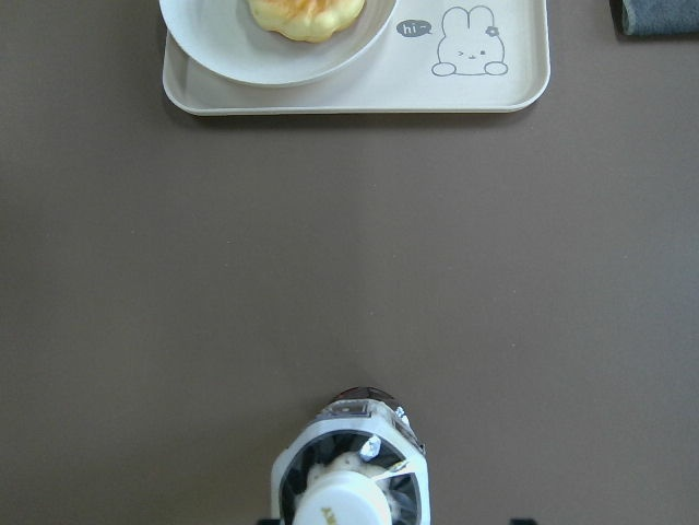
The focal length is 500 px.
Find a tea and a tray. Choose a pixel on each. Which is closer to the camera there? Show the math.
Tea: pixel (346, 491), depth ≈ 15.5 cm
Tray: pixel (360, 96), depth ≈ 40.5 cm
Depths: 15.5 < 40.5
Answer: tea
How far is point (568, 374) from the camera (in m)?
0.355
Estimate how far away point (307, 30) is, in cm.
39.4
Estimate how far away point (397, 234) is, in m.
0.384
